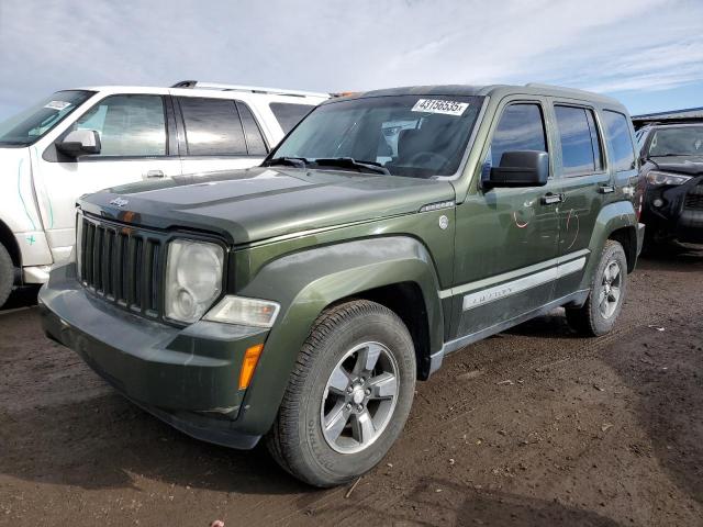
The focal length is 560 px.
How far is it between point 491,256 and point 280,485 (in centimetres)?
167

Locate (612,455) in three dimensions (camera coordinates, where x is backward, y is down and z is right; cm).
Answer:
(-292, 100, 136)

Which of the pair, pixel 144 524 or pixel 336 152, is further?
pixel 336 152

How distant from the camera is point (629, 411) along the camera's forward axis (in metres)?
3.41

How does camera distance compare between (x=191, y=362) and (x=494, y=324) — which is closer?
(x=191, y=362)

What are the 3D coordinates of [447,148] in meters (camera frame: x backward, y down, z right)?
(-3.23, -0.66, 0.55)

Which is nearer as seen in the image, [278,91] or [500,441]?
[500,441]

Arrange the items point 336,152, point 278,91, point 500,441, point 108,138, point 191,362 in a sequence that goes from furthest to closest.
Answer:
point 278,91 > point 108,138 > point 336,152 > point 500,441 > point 191,362

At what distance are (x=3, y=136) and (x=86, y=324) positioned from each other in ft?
12.1

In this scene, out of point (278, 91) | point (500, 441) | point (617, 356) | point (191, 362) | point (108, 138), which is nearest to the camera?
point (191, 362)

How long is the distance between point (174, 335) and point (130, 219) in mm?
633

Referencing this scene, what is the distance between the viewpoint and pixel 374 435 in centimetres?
271

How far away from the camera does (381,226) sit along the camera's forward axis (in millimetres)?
2625

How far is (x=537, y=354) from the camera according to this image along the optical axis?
171 inches

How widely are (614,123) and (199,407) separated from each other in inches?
164

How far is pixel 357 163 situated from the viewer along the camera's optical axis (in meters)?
3.37

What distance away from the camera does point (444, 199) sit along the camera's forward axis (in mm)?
2912

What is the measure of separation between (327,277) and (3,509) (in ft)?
5.56

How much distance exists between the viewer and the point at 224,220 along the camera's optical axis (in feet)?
7.32

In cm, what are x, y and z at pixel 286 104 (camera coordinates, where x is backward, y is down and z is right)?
(-662, -187, -77)

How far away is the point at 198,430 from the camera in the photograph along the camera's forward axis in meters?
2.30

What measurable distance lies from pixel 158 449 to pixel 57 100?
406cm

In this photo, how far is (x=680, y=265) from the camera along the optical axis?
7.93 meters
